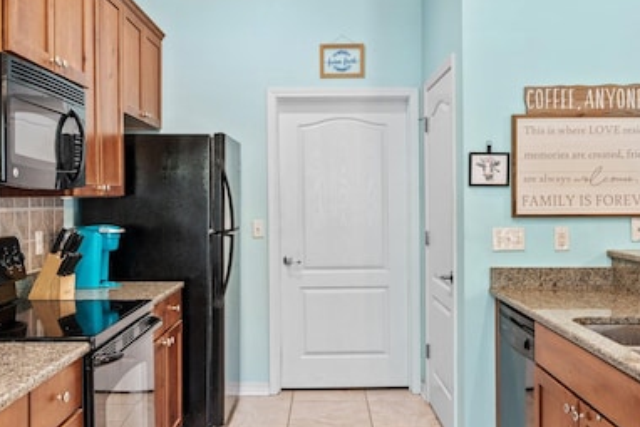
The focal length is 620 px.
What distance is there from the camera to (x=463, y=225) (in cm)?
300

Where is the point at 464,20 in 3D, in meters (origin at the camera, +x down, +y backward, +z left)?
(-0.92, -2.96, -0.69)

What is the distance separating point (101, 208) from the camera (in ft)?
10.9

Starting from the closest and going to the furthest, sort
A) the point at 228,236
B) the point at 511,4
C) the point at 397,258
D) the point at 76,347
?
1. the point at 76,347
2. the point at 511,4
3. the point at 228,236
4. the point at 397,258

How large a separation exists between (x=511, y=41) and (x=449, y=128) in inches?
20.7

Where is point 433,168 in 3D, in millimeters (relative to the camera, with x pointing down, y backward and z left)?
(-276, -3795, -689)

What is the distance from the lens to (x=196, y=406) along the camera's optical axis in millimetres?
3376

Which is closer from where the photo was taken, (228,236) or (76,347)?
(76,347)

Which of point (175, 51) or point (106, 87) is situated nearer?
point (106, 87)

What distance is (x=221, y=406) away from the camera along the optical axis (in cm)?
343

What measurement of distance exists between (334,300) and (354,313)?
165mm

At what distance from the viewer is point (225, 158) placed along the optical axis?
3405 mm

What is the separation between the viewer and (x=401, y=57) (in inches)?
162

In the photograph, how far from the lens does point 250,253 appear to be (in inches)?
163

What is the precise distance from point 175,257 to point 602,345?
7.16 feet

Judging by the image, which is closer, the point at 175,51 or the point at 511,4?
the point at 511,4

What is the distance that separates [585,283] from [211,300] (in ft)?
6.18

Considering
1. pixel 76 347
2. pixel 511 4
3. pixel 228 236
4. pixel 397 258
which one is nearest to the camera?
pixel 76 347

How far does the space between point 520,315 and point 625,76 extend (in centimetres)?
130

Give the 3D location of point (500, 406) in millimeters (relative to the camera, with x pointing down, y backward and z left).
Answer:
(908, -2950, -850)

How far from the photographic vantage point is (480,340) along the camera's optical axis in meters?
3.02

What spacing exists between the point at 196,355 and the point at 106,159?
1137 millimetres

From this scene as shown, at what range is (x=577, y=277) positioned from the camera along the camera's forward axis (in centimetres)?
296
